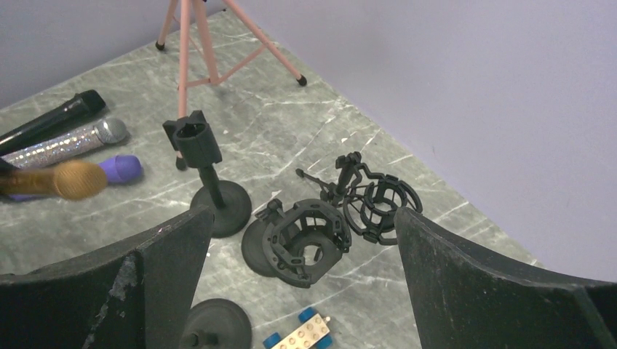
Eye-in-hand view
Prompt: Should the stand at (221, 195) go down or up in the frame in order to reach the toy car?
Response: down

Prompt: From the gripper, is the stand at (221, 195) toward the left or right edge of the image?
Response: left

